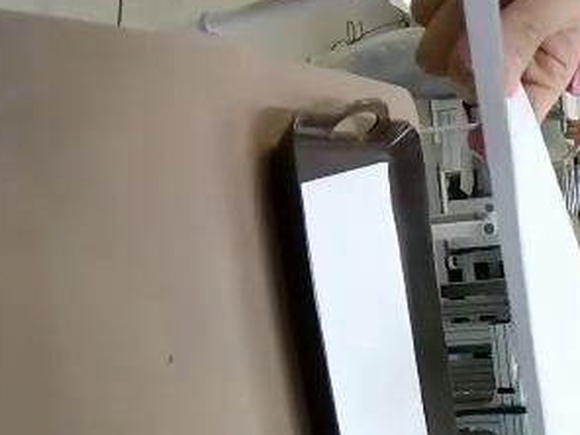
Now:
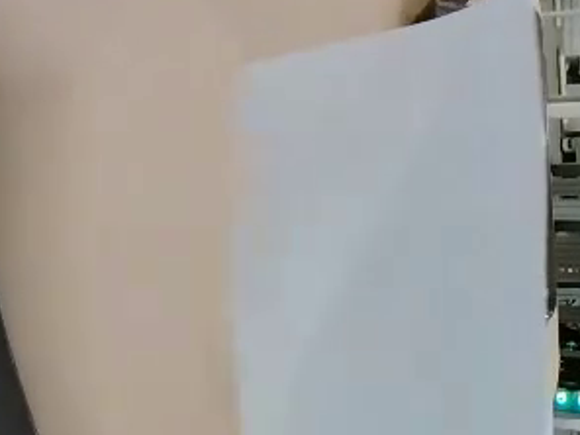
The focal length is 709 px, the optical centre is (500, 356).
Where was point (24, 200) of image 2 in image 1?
out of view
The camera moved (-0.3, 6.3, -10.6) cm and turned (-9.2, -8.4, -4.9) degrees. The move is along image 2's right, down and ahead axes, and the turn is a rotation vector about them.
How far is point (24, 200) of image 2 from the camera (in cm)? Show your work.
Same point in image 1: out of view, so can't triangulate
Depth by eye ~ 24.8 cm
